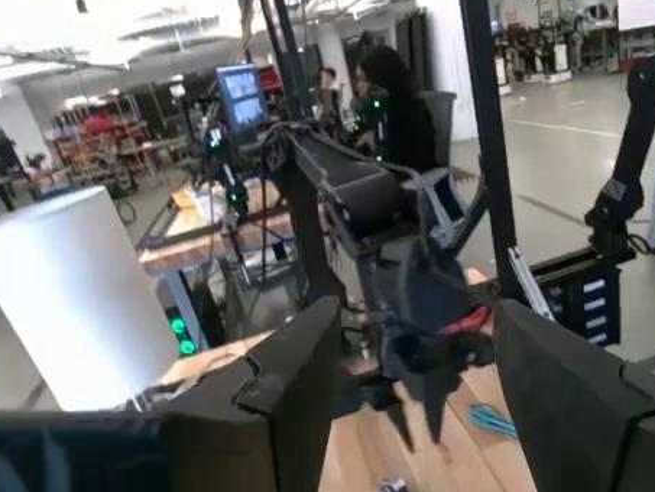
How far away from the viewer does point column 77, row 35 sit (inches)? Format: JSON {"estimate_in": 191.1}
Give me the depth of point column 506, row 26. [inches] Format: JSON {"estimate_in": 209.8}
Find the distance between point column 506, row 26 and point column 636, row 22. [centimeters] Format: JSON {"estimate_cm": 138.5}
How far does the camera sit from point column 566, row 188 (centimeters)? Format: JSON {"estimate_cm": 363.6}
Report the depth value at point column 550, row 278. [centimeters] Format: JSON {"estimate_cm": 92.4}
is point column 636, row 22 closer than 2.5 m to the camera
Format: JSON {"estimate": false}
